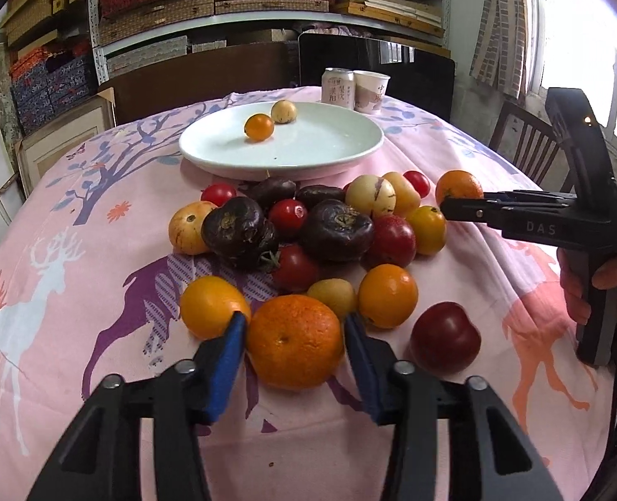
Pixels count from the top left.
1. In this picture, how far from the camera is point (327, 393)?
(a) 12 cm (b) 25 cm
a
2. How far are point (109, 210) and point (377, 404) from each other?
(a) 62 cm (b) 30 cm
b
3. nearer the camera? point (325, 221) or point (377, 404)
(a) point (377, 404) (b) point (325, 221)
a
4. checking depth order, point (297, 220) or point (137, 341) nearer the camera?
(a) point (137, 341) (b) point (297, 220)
a
